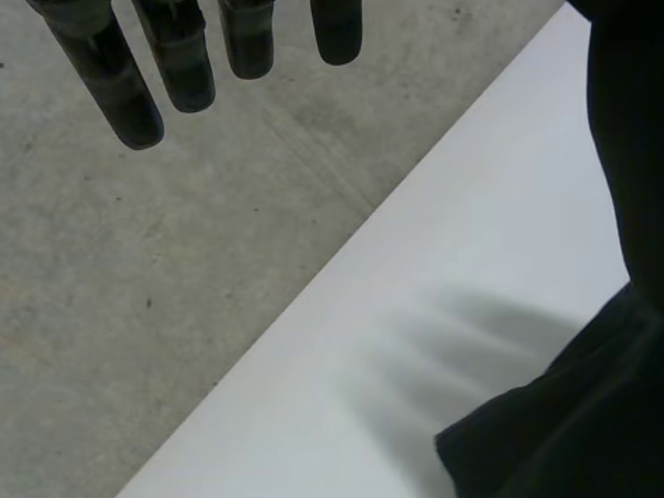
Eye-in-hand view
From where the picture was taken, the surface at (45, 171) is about 48.1 centimeters away.
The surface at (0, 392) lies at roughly 48.8 centimeters from the camera.
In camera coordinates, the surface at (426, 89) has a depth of 56.8 centimeters.
